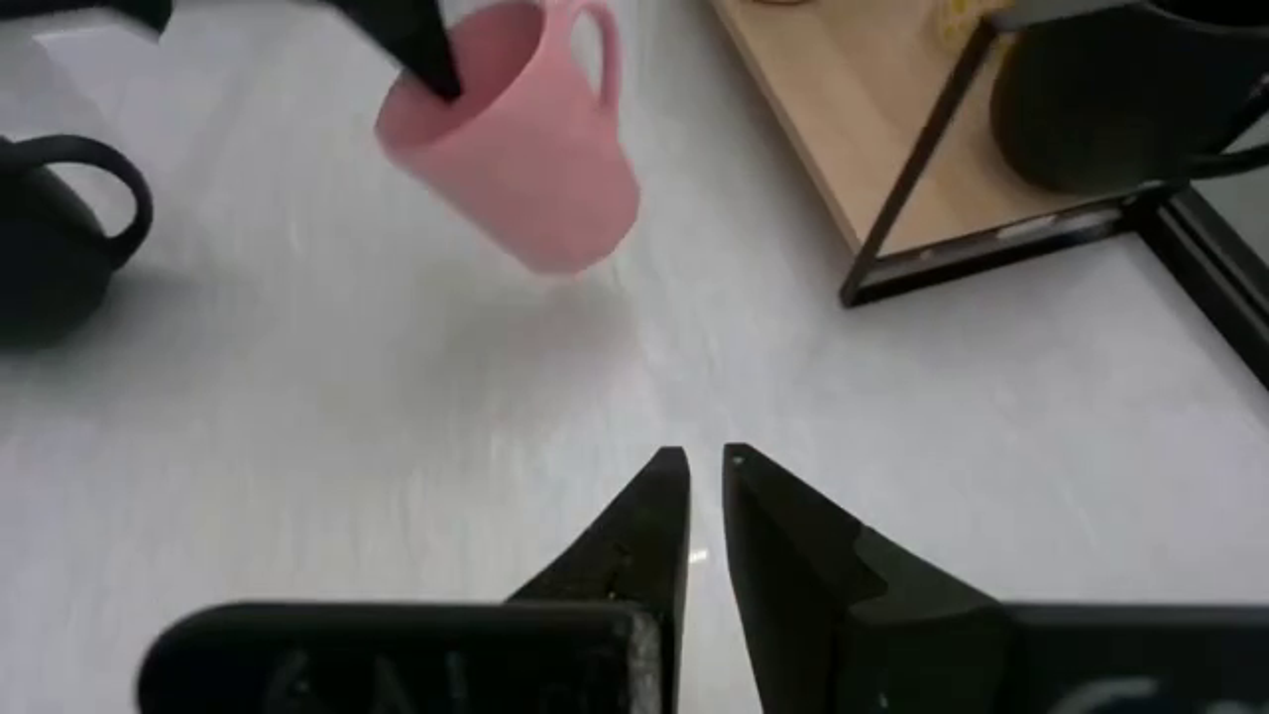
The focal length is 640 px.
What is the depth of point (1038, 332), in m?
0.359
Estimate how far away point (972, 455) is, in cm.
32.7
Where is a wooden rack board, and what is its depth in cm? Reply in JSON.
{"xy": [847, 60], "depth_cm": 39.2}
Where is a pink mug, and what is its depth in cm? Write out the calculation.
Location: (512, 149)
Edge pixels: (390, 157), (614, 127)
Apparent size = √((614 - 390)² + (157 - 127)²) = 226 px
Real size ≈ 9.4 cm
Distance = focal length · real size / apparent size = 640 · 9.4 / 226 = 26.6 cm
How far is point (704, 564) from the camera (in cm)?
30.2
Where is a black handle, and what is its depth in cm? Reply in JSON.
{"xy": [28, 155], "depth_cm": 29.7}
